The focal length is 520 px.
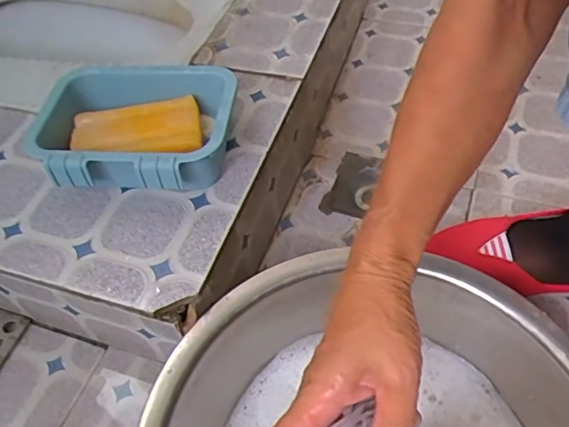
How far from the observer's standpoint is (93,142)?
1.590 feet

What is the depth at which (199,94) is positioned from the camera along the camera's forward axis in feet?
1.702

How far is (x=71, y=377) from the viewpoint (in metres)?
0.485

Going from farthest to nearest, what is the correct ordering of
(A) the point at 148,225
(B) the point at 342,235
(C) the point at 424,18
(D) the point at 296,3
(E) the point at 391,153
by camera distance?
(C) the point at 424,18, (D) the point at 296,3, (B) the point at 342,235, (A) the point at 148,225, (E) the point at 391,153

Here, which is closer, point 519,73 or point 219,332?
point 519,73

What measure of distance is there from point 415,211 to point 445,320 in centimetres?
15.7

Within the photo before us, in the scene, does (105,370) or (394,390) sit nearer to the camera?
(394,390)

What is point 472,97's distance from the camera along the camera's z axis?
340 mm

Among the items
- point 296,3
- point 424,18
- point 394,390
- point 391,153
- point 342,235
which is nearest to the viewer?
point 394,390

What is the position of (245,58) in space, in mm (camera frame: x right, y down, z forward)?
(-44, -179, 600)

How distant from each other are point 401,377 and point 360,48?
58.2 cm

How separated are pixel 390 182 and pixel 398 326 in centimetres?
9.3

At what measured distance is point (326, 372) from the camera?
0.301m

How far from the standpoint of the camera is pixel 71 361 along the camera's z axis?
0.495 metres

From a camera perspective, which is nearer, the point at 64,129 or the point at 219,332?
the point at 219,332

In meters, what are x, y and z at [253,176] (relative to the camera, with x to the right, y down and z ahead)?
(-0.028, -0.034, 0.481)

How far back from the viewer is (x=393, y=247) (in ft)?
1.060

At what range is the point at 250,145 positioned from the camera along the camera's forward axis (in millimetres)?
508

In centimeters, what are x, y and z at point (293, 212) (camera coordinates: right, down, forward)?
(1.0, -0.1, 59.5)

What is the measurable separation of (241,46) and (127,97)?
0.554ft

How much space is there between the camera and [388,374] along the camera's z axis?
0.949ft

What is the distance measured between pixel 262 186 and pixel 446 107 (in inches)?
8.64

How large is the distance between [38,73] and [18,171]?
172 millimetres
